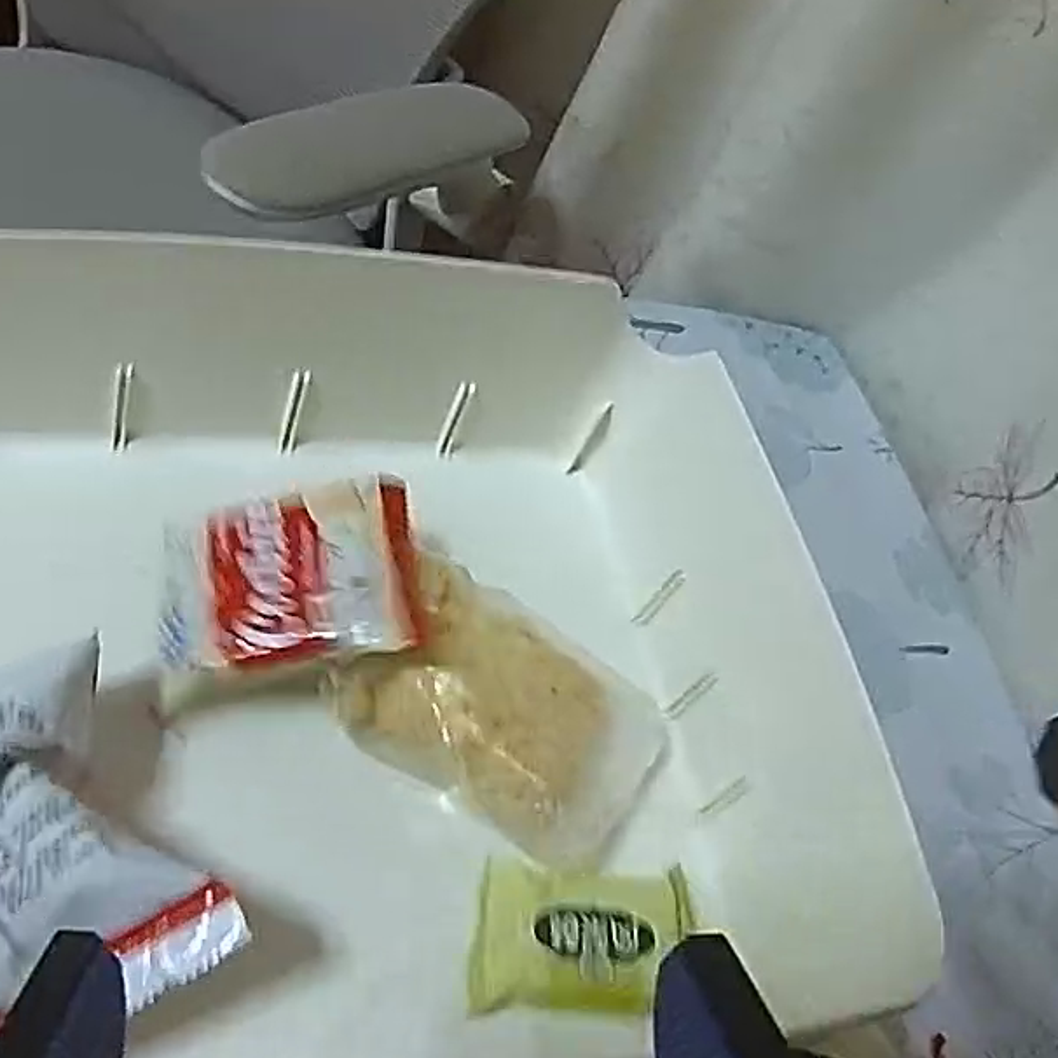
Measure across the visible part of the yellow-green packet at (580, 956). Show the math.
True size ≈ 4.0 cm
Endpoints: (577, 1013), (586, 873)
Size in pixels = √((586 − 577)² + (1013 − 873)²) = 140 px
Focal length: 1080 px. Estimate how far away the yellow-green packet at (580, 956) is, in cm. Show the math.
Distance from the camera = focal length × true size ÷ size in pixels = 1080 × 4.0 ÷ 140 = 30.9 cm
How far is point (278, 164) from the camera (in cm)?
41.5
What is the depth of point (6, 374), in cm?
31.5
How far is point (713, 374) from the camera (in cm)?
32.4
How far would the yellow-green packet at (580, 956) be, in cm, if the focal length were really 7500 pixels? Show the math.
Distance from the camera = focal length × true size ÷ size in pixels = 7500 × 4.0 ÷ 140 = 214.3 cm
